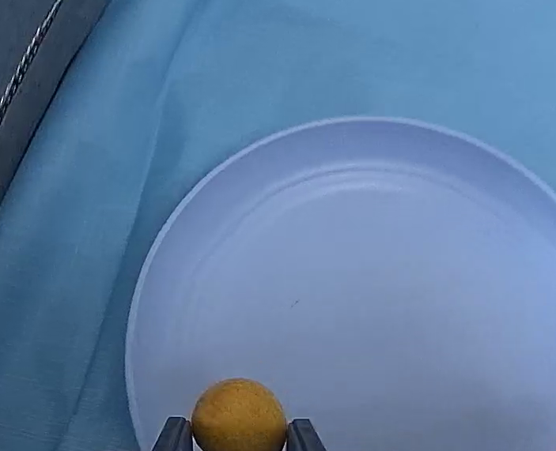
What's the straight distance from the point at x=278, y=248 over to the point at x=174, y=88?
[A] 239 mm
[B] 383 mm
[C] 94 mm
[D] 150 mm
Answer: [C] 94 mm
Taking depth into account, what's the distance between the point at x=194, y=234 and the point at x=69, y=176?
[A] 568 mm
[B] 128 mm
[C] 61 mm
[D] 270 mm
Answer: [C] 61 mm
how far is it the point at x=444, y=179 to the point at x=201, y=40
[A] 280 mm
[B] 132 mm
[C] 62 mm
[D] 594 mm
Answer: [B] 132 mm
